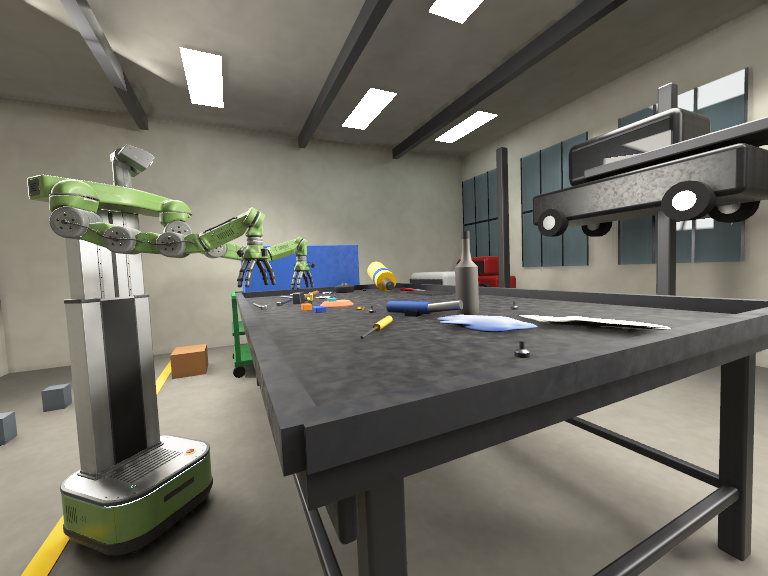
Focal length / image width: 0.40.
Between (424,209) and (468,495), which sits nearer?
(468,495)

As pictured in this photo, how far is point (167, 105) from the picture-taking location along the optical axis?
13.830 ft

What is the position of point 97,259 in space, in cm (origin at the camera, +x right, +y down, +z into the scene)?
(-121.8, -12.1, 138.7)

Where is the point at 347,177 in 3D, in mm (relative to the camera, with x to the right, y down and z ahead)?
(-641, -1942, 5733)

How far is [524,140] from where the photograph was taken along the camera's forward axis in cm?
532.4

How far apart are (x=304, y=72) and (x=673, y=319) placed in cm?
401.9

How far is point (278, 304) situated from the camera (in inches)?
88.74

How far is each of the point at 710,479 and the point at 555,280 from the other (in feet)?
13.46

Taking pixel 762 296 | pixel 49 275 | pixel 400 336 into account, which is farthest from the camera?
pixel 49 275

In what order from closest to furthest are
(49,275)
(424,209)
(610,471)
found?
(610,471) → (49,275) → (424,209)

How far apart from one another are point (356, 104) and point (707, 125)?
147.99 inches

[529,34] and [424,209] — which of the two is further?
[424,209]

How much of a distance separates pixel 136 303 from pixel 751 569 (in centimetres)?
260.5

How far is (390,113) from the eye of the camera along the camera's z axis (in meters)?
4.69

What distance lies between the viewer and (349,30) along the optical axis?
119.42 inches

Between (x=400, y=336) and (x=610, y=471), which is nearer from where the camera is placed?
(x=400, y=336)

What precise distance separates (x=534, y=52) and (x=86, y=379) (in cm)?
423.3

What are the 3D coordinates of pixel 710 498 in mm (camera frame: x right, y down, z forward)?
(1099, 709, 1098)

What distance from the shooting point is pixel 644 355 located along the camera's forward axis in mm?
653

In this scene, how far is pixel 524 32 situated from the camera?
3159 mm

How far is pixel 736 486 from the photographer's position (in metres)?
1.14

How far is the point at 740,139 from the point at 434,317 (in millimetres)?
3001

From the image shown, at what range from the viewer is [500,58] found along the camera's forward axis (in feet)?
11.62
